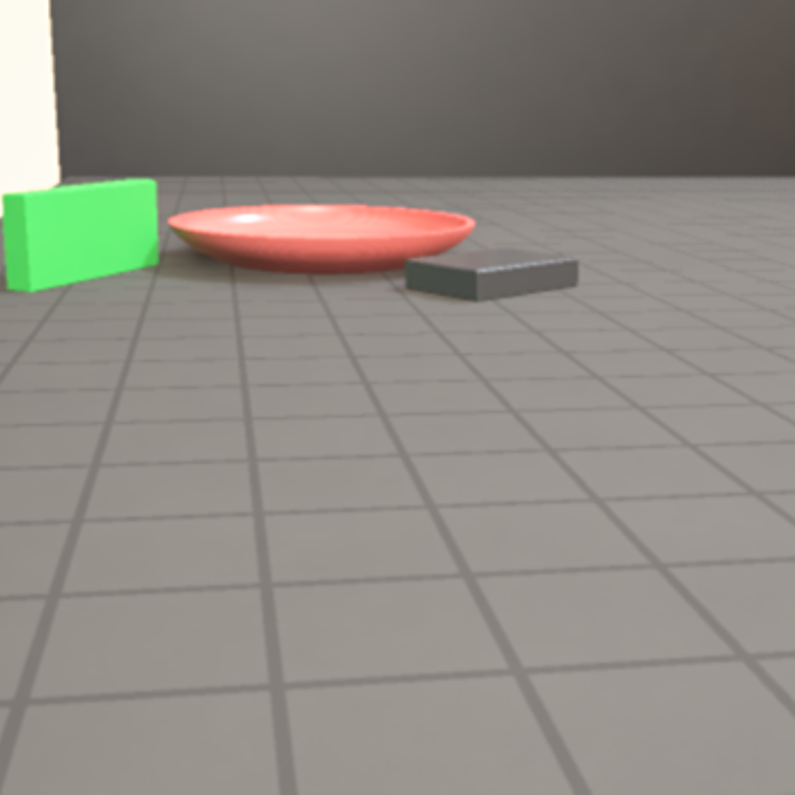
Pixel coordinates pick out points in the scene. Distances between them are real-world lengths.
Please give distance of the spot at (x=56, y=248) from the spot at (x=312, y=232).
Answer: Approximately 22.5 cm
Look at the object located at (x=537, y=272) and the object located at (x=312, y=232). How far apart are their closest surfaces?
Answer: Approximately 2.1 cm
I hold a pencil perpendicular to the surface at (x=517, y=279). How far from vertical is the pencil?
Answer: Approximately 89 degrees
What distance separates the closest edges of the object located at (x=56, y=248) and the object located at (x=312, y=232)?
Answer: Approximately 0.8 cm
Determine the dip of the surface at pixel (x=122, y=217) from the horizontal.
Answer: Approximately 90 degrees
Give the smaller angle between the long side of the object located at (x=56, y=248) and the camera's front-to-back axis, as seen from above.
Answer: Approximately 23 degrees
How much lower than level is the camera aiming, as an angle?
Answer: Approximately 15 degrees
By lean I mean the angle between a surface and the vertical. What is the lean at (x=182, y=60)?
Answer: Approximately 0 degrees
